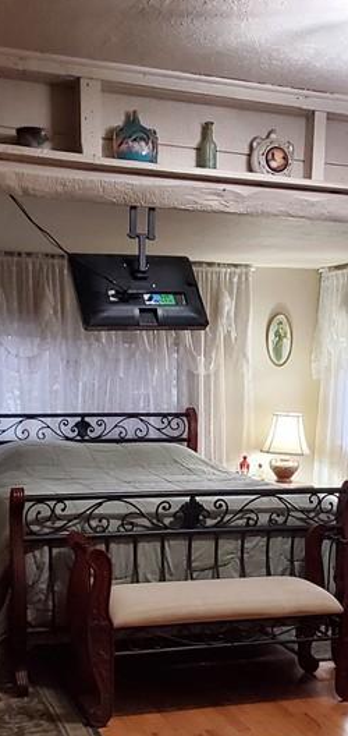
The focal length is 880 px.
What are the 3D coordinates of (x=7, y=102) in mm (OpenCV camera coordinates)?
(-595, -921, 3505)

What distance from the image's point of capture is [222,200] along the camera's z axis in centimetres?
362

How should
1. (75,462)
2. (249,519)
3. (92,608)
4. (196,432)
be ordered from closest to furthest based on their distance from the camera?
(92,608), (249,519), (75,462), (196,432)

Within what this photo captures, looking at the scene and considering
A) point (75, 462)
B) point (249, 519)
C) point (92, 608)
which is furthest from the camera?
point (75, 462)

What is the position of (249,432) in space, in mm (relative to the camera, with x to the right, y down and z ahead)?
(545, 481, 6368)

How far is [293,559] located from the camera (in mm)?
3918

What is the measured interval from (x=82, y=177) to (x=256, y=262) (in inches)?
114

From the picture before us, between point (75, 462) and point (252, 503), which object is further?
point (75, 462)

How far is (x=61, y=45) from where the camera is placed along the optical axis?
336 cm

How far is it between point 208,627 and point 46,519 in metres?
0.83

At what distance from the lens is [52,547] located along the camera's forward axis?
3.56 metres

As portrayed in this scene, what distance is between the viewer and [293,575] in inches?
154

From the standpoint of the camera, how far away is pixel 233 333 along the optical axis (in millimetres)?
6257

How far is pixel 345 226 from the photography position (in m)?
4.43

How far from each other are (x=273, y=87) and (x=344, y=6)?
0.81 metres

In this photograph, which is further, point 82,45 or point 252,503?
point 252,503

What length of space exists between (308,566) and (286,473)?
81.2 inches

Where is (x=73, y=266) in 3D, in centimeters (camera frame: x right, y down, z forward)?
(-61, -58, 570)

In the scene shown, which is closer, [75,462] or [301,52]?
[301,52]

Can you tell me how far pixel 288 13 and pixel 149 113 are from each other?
812 millimetres

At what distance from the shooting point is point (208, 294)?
6200mm

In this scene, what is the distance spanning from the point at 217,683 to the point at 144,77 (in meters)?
2.43

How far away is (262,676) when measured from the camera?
149 inches
